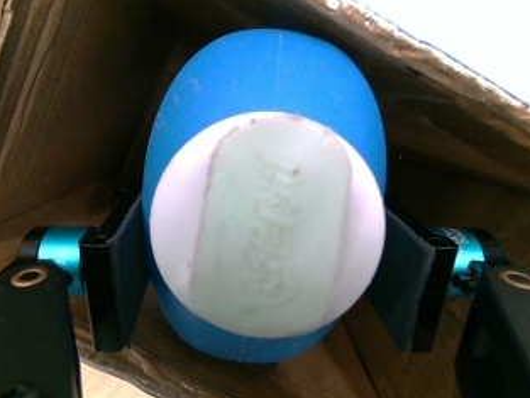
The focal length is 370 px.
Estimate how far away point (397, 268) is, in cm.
8.4
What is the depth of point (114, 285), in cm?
7.6
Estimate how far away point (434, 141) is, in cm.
12.2
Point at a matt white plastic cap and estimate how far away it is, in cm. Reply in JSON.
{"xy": [266, 224], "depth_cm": 6.6}
